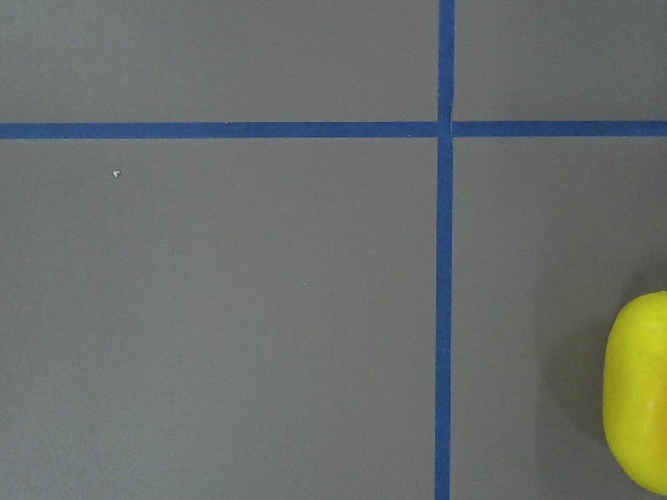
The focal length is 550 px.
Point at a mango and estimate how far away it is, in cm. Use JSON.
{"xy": [652, 365], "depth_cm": 30.4}
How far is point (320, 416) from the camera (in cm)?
36.3
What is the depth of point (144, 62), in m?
0.351
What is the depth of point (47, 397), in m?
0.366
